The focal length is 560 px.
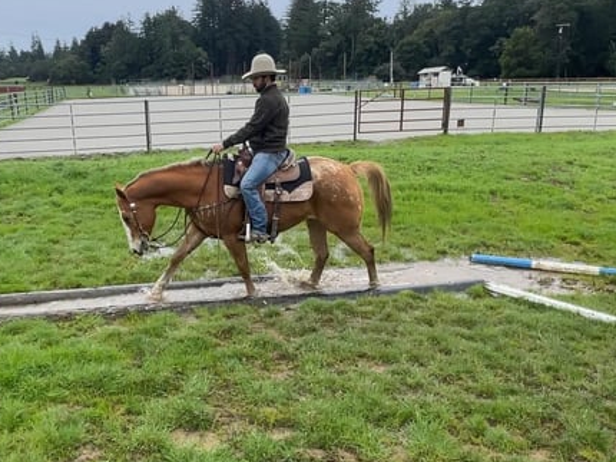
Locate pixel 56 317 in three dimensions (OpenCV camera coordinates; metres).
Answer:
(-2.09, 0.72, 4.47)

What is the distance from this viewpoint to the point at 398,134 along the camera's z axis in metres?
16.9

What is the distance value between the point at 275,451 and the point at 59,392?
144 centimetres

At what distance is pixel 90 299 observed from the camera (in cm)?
496

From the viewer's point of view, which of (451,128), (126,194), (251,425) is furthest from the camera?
(451,128)

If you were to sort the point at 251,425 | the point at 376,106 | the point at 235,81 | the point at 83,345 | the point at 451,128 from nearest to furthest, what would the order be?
the point at 251,425 < the point at 83,345 < the point at 451,128 < the point at 376,106 < the point at 235,81

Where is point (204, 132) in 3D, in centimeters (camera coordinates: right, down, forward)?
(-301, -281, 1578)

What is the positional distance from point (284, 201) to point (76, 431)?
8.90 ft

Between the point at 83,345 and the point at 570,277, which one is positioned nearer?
the point at 83,345

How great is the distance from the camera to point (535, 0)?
73.5 metres

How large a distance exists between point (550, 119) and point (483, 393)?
19.4 meters

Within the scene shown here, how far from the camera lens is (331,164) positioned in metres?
5.41

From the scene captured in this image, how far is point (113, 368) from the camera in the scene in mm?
3583

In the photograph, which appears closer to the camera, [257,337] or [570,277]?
[257,337]

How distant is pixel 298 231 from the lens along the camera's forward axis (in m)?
7.45

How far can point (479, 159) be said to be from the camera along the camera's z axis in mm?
11387

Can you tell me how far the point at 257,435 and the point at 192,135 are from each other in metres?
14.6

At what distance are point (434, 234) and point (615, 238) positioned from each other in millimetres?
2239

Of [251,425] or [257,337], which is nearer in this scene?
[251,425]

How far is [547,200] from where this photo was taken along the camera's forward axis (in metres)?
8.85

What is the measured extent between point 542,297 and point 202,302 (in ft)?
9.95

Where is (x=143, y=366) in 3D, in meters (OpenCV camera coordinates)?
(-1.11, 0.91, 3.66)

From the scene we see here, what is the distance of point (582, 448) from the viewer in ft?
9.87
